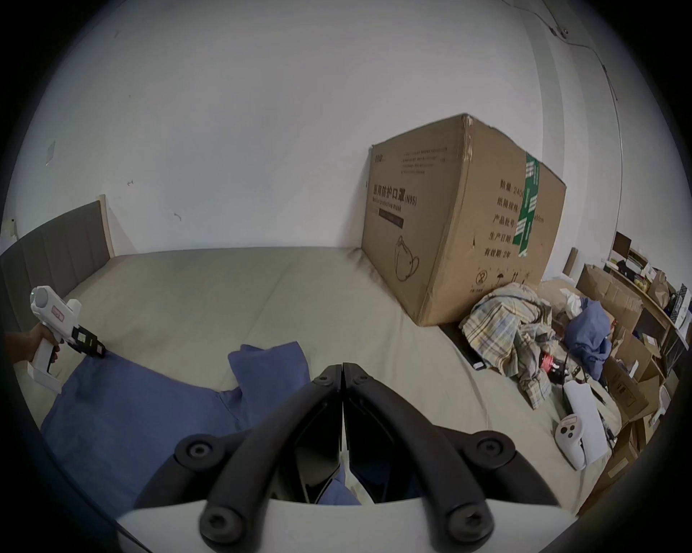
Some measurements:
From the lens, pixel [314, 356] is about 14 in away.
Pixel [256, 304] has a depth from the camera of 19 in.
A string stretched from pixel [256, 304] to pixel [400, 272] would measure 16 in.
The camera sees pixel [400, 272] at a depth of 23 in.
